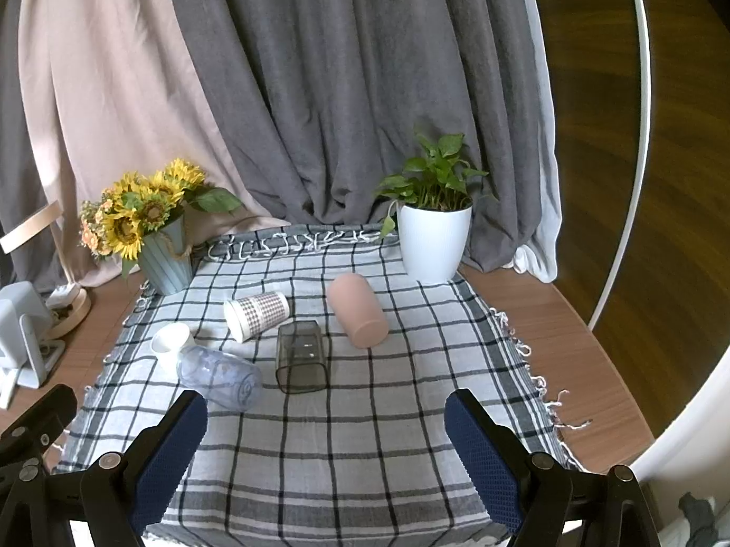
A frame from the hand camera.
Operator: Considering only the image's vertical axis, to reach the patterned paper cup at column 251, row 315, which way does the checked cloth at column 348, row 470 need to move?
Robot: Up.
Operator: Is a finger opening of 0.027 meters wide enough for the pink cup at column 351, row 296? (yes/no)
Robot: No.
Operator: To end up at the patterned paper cup at column 251, row 315, should the white potted plant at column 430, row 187 be nudged left or right?
Robot: Left.
Operator: Would the patterned paper cup at column 251, row 315 be narrow enough to fit between fingers spread 0.1 meters apart? (yes/no)
Robot: Yes.
